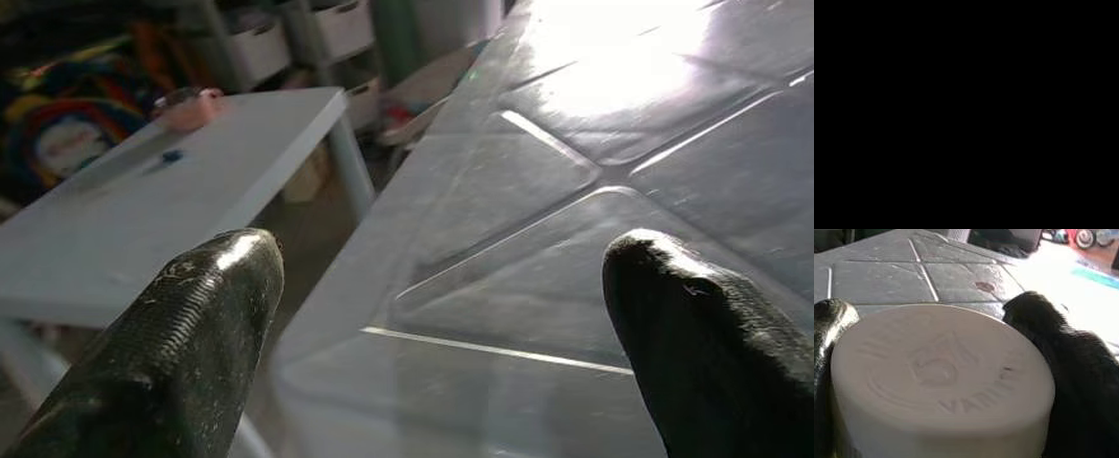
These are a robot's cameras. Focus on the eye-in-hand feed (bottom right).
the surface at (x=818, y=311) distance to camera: 8 centimeters
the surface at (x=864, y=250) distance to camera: 51 centimeters
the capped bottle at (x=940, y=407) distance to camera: 6 centimeters
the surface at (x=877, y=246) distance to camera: 54 centimeters
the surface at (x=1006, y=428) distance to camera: 6 centimeters
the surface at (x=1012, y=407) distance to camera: 7 centimeters
